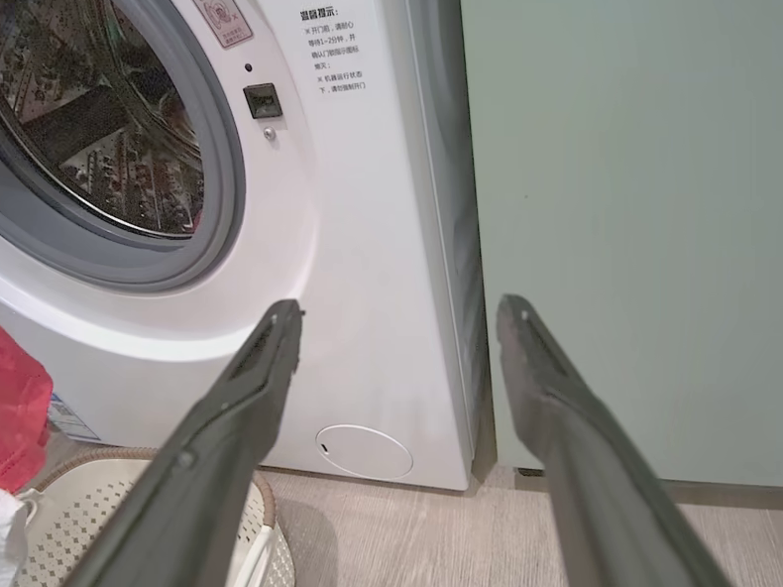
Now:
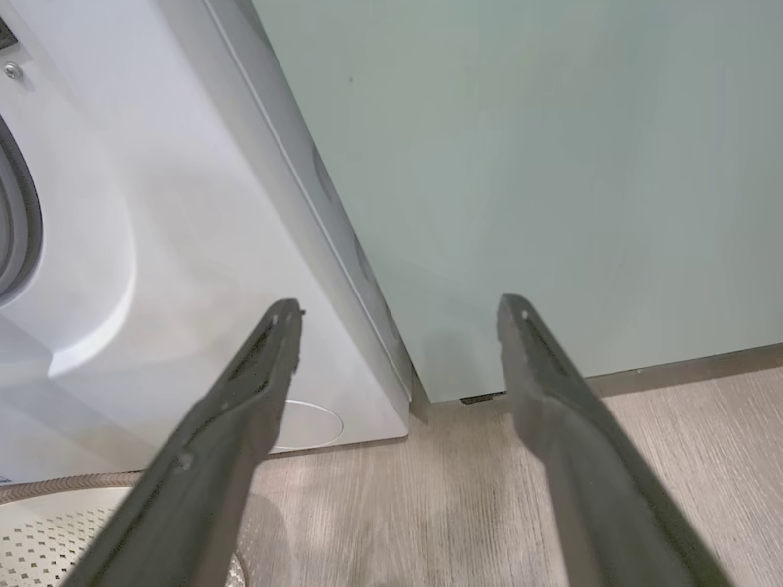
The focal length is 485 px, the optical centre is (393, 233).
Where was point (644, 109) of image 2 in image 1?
[753, 261]
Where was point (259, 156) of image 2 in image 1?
[430, 230]
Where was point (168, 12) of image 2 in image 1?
[407, 122]
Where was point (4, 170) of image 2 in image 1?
[228, 195]
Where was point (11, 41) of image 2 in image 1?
[278, 113]
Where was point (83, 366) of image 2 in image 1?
[217, 358]
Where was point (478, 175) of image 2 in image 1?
[600, 282]
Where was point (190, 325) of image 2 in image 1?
[320, 346]
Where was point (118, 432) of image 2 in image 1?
hidden
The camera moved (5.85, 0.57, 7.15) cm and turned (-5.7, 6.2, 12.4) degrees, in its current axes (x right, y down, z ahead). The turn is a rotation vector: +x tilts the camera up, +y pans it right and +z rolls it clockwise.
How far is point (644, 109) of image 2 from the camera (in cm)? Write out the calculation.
In image 1: (753, 261)
Lens distortion: small
Corrected for the turn = (753, 261) rotated by (5.7, -6.2, -12.4) degrees = (673, 145)
Parallax in y = 145 - 109 = 36 px
Pixels from centre = 145 - 233 = -88 px
Depth = (focal length * move down - pixels from centre * move ahead) / parallax = (485 * 0.57 - (-88) * 7.15) / 36 = (276.45 - (-629.2)) / 36 = 905.65 / 36 = 25.2 cm
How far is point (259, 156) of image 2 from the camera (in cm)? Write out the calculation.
In image 1: (430, 230)
Lens distortion: small
Corrected for the turn = (430, 230) rotated by (5.7, -6.2, -12.4) degrees = (371, 180)
Parallax in x = 371 - 259 = 112 px
Pixels from centre = 371 - 393 = -22 px
Depth = (focal length * move right - pixels from centre * move ahead) / parallax = (485 * 5.85 - (-22) * 7.15) / 112 = (2837.25 - (-157.3)) / 112 = 2994.55 / 112 = 26.7 cm
